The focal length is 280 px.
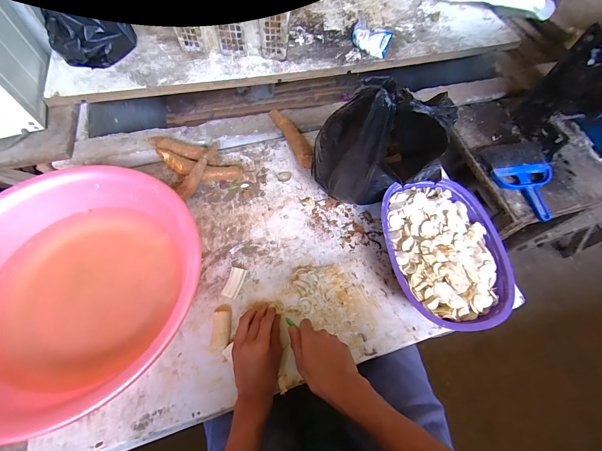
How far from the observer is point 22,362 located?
45.1 cm

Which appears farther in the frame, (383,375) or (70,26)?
(70,26)

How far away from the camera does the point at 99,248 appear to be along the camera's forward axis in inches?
22.19

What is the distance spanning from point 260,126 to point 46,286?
1.846ft

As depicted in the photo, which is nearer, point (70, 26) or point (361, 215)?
point (361, 215)

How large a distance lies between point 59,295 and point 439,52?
1.16m

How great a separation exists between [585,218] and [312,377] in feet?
3.65

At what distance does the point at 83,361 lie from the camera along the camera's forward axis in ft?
1.57

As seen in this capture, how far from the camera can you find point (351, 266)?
574 millimetres

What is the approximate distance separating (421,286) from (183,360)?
43.0cm

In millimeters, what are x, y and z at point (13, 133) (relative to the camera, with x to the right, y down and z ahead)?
(-674, -215, 661)

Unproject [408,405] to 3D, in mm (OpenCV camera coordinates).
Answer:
(180, 302, 474)

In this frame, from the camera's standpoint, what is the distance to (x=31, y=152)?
2.096 feet

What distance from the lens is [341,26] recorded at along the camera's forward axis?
3.044ft

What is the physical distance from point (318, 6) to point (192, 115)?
2.798 ft

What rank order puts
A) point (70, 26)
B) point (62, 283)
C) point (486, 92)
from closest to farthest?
1. point (62, 283)
2. point (70, 26)
3. point (486, 92)

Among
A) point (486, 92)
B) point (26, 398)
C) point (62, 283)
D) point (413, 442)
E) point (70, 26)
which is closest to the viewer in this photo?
point (413, 442)

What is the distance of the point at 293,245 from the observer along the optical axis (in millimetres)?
595

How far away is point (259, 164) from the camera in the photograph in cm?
69.3

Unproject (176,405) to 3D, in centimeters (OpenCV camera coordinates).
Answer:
(-19.9, 28.9, 45.2)

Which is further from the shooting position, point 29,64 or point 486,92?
point 486,92

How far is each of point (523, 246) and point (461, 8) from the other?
2.872 feet

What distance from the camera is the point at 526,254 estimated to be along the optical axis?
1269 mm
